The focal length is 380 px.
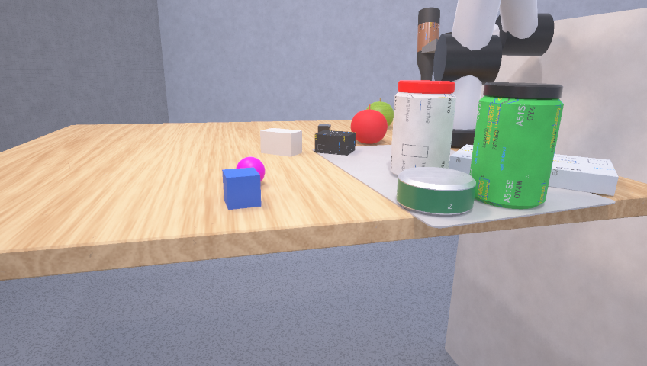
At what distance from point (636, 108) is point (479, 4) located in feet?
1.366

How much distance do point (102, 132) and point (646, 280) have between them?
1.226 m

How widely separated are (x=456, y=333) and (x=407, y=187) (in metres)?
1.283

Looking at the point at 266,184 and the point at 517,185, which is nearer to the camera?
the point at 517,185

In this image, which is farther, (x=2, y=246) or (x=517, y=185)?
(x=517, y=185)

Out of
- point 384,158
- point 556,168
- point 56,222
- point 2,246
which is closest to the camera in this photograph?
point 2,246

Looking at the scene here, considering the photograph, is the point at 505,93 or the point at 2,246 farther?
the point at 505,93

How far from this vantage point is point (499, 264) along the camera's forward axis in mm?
1221

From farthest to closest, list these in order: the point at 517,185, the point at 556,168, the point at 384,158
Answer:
1. the point at 384,158
2. the point at 556,168
3. the point at 517,185

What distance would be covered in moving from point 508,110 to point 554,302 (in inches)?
33.15

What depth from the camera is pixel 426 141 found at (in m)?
0.510

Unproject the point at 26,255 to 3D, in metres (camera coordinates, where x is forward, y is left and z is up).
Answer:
(0.325, 0.252, -0.062)

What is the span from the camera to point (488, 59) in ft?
2.382

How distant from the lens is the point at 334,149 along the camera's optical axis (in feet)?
2.266

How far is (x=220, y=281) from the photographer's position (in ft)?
6.676

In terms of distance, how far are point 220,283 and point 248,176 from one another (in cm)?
175.2

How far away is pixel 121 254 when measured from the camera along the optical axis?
0.345m

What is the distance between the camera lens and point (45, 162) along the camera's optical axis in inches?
23.97

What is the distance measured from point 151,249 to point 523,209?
0.391 metres

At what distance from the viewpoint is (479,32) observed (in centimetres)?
70.6

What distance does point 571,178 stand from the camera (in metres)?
0.501

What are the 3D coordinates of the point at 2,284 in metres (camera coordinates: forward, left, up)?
(1.981, 1.656, -0.522)

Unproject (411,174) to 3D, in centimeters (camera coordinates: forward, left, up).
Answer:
(43.1, -9.9, 0.9)
